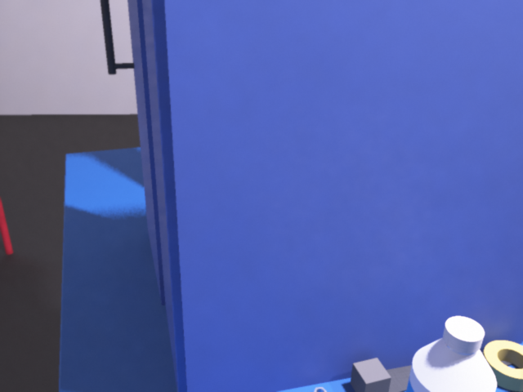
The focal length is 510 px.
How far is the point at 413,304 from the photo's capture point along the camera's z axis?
551 millimetres

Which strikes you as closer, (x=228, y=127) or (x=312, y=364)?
(x=228, y=127)

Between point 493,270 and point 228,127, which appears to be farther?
point 493,270

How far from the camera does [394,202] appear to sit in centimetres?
48.3

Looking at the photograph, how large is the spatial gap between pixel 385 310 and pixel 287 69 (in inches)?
11.32

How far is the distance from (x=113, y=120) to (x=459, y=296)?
3668mm

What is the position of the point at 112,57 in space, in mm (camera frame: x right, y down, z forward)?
(-200, -185, 683)

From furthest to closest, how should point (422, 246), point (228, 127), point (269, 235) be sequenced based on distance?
point (422, 246) → point (269, 235) → point (228, 127)

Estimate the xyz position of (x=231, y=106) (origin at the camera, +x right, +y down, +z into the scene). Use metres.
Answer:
(-0.023, -0.070, 0.401)

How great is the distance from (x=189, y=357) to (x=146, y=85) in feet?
0.939

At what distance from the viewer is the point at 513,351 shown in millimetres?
595

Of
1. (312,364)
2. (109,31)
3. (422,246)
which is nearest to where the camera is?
(422,246)

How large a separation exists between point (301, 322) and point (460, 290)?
18.2 centimetres

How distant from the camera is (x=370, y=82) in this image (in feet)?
1.384

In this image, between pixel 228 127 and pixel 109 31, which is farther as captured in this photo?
pixel 109 31

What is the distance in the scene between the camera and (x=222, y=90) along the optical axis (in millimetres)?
394

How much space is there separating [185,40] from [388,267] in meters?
0.300

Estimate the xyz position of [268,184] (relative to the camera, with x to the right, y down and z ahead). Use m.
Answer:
(0.006, -0.010, 0.440)

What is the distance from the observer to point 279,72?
15.69 inches

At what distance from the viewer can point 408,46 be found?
0.416 m

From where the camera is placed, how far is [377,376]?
538 millimetres

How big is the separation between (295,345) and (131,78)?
3.705 m

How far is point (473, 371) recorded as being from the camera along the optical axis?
16.35 inches
